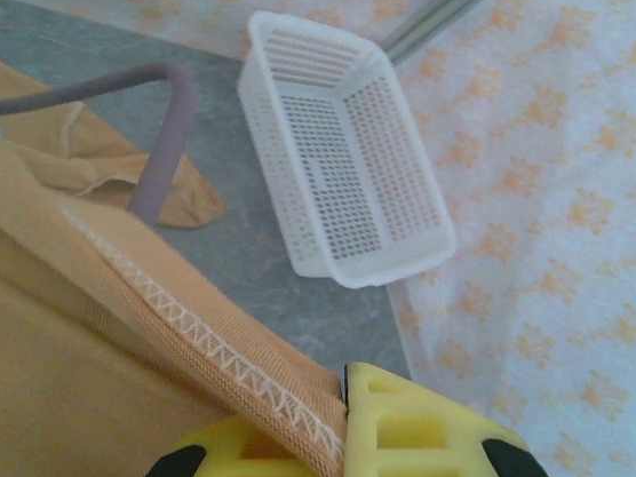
Prompt: Looking at this picture, how long is the basket seen at (357,199) in mm? No need to be exact. Use a full sentence.
Response: The real-world length of the basket seen at (357,199) comes to approximately 356 millimeters.

Prompt: I'd like to know which is nearer the camera: the basket seen at (357,199) or the cloth seen at (559,102). Use a full sentence.
Response: Of the two, the basket seen at (357,199) and the cloth seen at (559,102), the one nearest the camera is the cloth.

